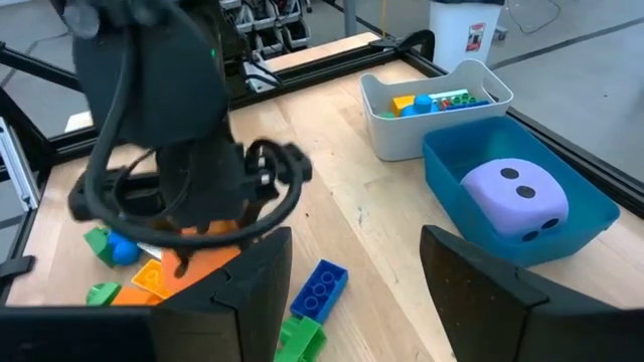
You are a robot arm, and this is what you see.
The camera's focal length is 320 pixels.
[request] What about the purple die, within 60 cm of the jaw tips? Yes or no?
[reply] yes
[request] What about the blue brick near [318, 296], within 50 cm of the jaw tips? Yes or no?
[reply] yes
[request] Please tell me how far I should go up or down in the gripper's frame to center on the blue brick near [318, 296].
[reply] 16.5 cm down
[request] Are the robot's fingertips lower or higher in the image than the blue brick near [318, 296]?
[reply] higher
